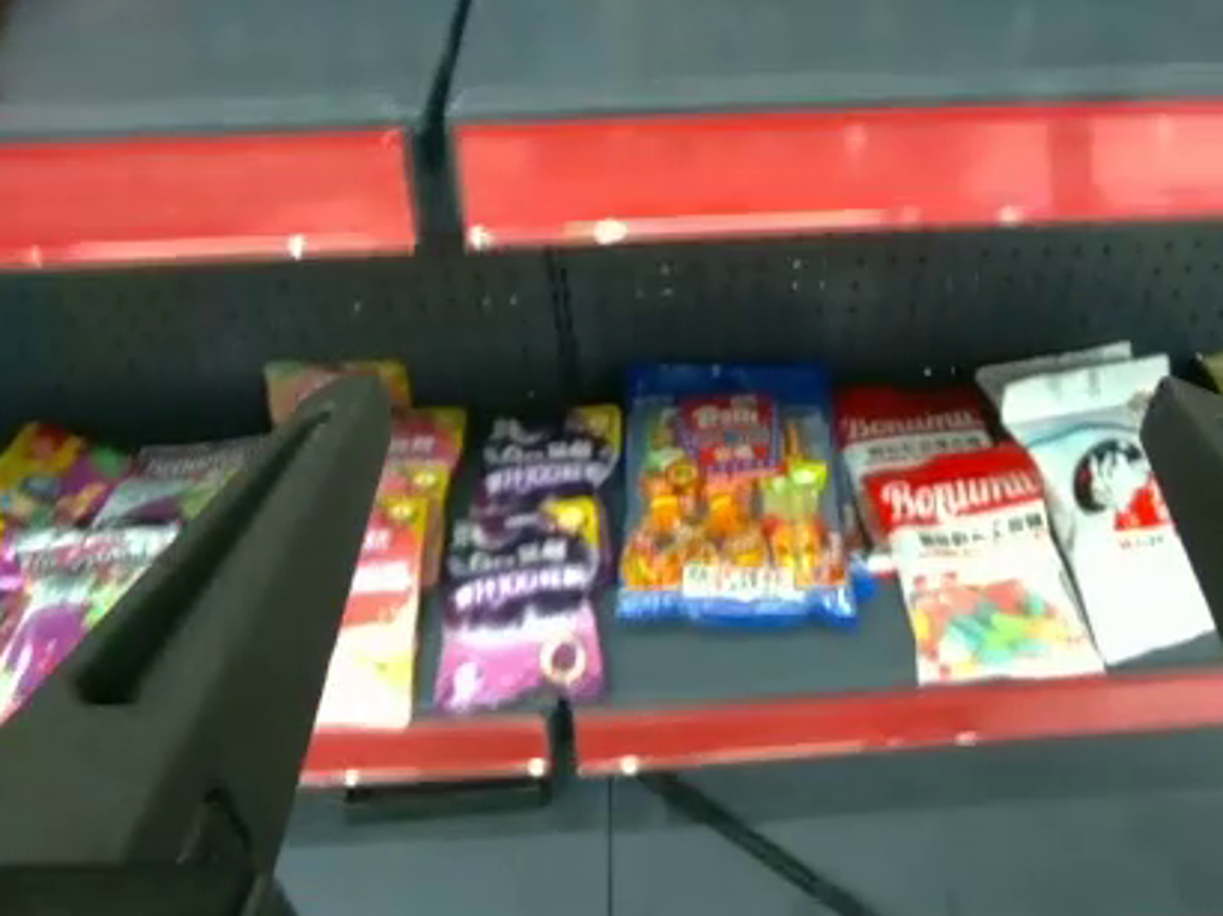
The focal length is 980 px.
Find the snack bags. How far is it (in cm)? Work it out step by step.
Location: (717, 481)
Edge pixels: (624, 495), (839, 495)
Apparent size = 839 - 624 = 215 px
Physical size: about 15.5 cm
Depth = focal length * physical size / apparent size = 980 * 15.5 / 215 = 70.7 cm
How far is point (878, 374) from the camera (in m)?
0.829
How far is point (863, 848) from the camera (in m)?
0.961
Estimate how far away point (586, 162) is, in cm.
33.3
